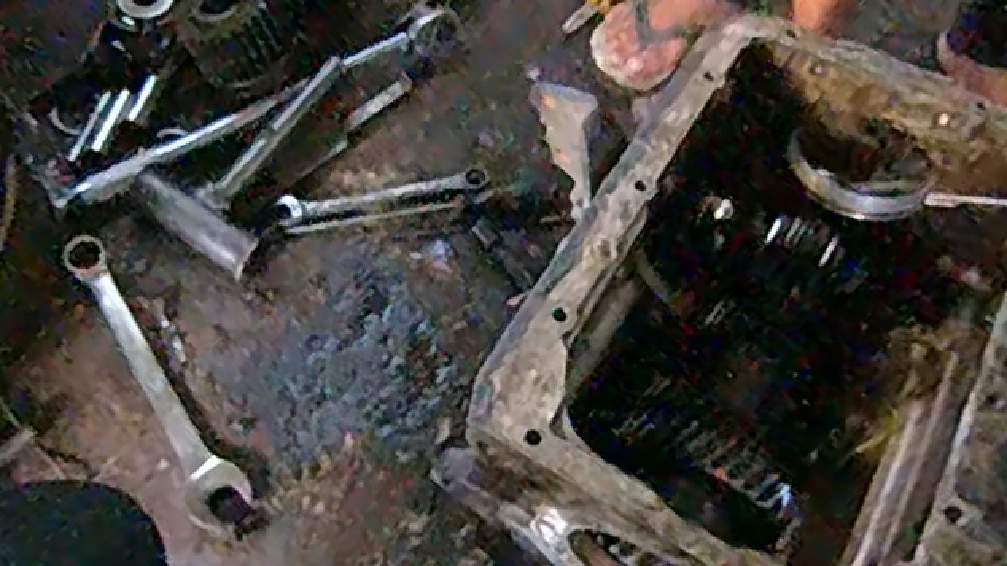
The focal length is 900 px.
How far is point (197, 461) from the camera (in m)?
0.806
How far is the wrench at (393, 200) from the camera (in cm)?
91.1
